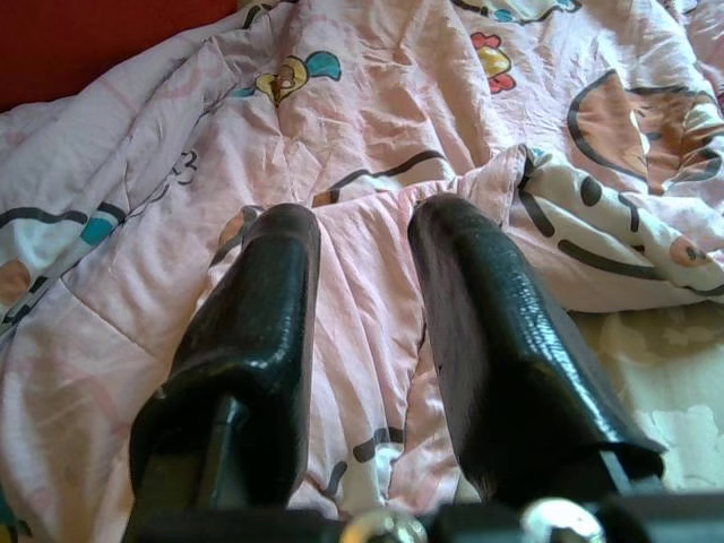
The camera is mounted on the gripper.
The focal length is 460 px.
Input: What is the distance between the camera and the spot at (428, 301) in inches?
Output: About 3.9in
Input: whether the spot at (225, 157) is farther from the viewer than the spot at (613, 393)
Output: Yes
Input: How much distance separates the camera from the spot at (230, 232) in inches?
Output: About 13.0in
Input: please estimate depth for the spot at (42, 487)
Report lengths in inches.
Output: About 12.2in
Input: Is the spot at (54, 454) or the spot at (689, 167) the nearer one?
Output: The spot at (54, 454)
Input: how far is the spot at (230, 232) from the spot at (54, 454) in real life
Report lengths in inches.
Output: About 7.6in
